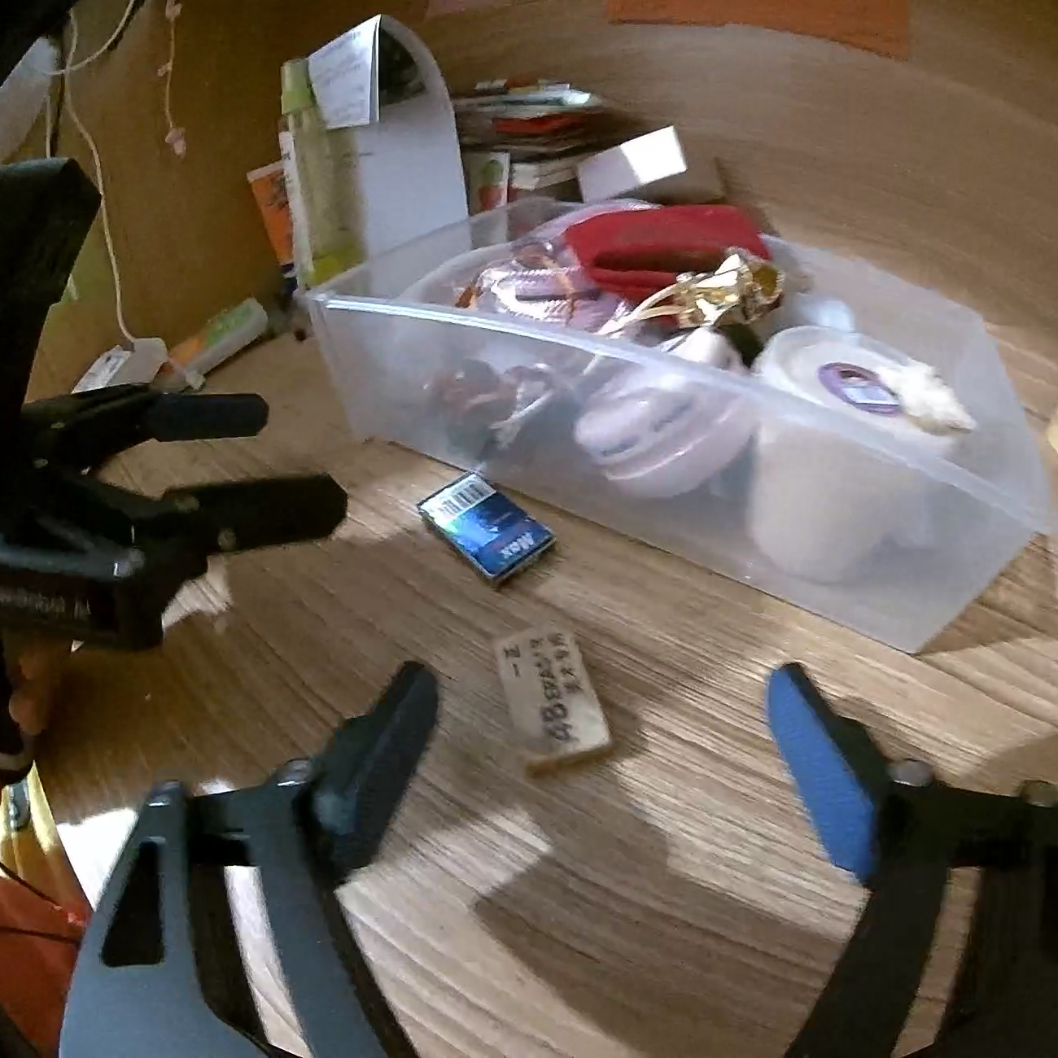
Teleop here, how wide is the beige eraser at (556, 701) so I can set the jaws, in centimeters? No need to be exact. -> 2 centimeters.
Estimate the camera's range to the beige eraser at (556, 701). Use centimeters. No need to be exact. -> 13 centimeters.
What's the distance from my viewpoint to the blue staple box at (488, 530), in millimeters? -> 172 millimeters.
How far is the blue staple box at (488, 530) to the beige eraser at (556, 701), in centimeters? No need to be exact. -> 7 centimeters.
